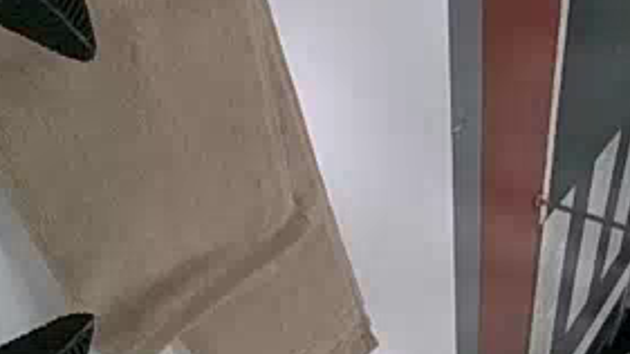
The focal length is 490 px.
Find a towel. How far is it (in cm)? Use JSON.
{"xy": [149, 148], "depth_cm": 28.2}
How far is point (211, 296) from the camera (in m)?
0.335
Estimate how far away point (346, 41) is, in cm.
38.6
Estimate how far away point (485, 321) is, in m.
3.297
